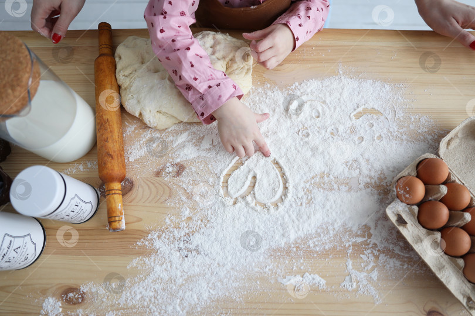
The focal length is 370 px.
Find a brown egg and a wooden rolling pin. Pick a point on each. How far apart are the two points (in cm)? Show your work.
Brown egg: at (433, 171), depth ≈ 61.5 cm
Wooden rolling pin: at (109, 127), depth ≈ 65.5 cm
Difference across the image ≈ 55.3 cm
Depth difference = 65.5 - 61.5 = 4.0 cm
Total distance = √(difference across the image² + depth difference²) = √(55.3² + 4.0²) = 55.4 cm
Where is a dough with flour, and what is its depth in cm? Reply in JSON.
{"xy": [159, 85], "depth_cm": 68.7}
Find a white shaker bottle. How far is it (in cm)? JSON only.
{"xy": [53, 196], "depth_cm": 52.3}
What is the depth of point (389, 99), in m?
0.716
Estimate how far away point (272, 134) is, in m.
0.695
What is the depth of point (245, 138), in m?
0.659
